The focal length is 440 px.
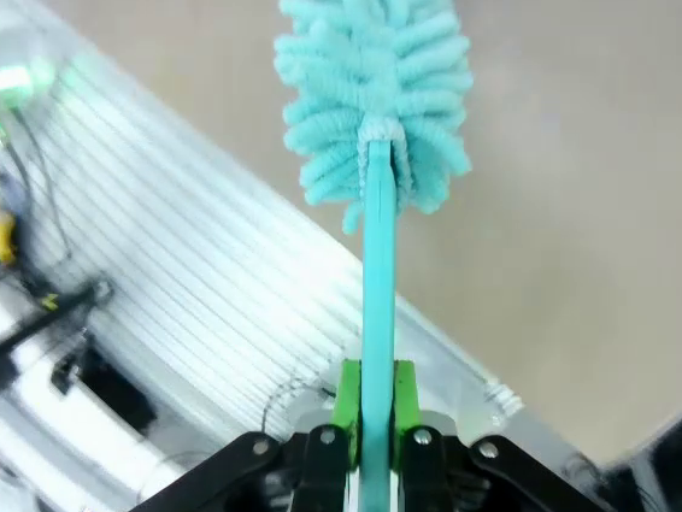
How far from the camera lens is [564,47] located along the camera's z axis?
266mm

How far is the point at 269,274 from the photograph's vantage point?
54.5cm

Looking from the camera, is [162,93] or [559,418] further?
[559,418]

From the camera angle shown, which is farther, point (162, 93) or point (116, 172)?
point (116, 172)

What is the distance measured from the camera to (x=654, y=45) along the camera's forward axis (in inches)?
9.61

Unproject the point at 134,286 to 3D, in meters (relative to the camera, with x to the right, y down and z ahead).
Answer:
(-0.312, 0.045, 0.606)

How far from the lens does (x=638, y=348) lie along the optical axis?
1.087ft

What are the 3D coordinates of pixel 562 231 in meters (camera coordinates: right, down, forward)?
(0.175, -0.019, 0.315)

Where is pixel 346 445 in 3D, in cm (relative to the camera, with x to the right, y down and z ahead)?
(0.1, 4.7, 10.0)

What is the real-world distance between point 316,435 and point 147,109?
52.6 centimetres

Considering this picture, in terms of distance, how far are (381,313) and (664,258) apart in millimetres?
320

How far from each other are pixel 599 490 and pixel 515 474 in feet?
5.255

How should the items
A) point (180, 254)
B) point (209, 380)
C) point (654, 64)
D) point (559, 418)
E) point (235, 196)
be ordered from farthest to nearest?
point (209, 380) > point (180, 254) > point (235, 196) > point (559, 418) > point (654, 64)

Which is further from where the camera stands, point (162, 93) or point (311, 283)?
point (311, 283)

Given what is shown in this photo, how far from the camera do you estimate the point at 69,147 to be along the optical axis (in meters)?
0.550

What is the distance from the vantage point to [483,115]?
298mm

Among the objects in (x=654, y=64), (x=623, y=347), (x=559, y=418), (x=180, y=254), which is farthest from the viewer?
(x=180, y=254)

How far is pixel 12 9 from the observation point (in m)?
0.483

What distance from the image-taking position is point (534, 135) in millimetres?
295

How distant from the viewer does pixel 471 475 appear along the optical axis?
0.303 ft

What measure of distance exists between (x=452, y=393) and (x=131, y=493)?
1.991ft

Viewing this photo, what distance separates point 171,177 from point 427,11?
18.61 inches

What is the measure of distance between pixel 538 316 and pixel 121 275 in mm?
568
